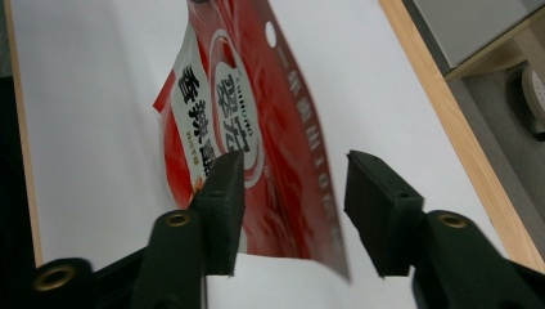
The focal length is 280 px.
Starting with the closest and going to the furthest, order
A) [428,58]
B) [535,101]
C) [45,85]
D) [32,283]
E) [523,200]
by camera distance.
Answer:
[32,283]
[45,85]
[428,58]
[523,200]
[535,101]

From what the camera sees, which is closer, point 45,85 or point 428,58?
point 45,85

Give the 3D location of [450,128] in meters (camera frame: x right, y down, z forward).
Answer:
(0.288, -0.042, 0.448)

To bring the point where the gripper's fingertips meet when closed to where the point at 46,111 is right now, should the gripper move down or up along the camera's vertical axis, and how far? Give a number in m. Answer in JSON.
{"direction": "up", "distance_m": 0.047}

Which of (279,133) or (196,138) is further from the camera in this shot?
(196,138)

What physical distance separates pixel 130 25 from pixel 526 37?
4.760 ft

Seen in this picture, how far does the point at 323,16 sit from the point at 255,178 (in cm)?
36.0

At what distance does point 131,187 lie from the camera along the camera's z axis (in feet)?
0.86

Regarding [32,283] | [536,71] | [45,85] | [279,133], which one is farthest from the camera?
[536,71]

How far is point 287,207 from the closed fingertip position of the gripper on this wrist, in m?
0.03

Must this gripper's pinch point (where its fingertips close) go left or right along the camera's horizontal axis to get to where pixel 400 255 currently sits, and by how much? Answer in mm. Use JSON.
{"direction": "right", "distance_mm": 26}

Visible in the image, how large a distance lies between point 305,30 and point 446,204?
1.008 feet

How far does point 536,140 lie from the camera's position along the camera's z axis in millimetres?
1472

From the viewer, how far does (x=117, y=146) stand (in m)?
0.27

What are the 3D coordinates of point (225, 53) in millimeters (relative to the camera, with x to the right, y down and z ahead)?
(-24, -53, 147)

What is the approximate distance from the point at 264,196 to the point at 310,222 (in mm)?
33

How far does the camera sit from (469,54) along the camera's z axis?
1.29 metres

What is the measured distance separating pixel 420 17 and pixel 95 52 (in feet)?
5.33

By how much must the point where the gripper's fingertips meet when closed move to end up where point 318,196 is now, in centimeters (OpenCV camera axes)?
(1.0, 1.1, 0.3)

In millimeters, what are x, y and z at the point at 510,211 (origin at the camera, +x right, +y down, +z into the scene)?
(367, 88, 425)

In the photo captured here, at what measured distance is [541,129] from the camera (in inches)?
59.51

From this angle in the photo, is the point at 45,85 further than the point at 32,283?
Yes

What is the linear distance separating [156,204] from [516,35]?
1502 millimetres

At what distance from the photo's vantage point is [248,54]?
0.13 metres

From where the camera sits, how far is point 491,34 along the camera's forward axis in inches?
47.01

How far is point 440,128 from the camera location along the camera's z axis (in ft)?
1.35

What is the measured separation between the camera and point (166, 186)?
27.1 centimetres
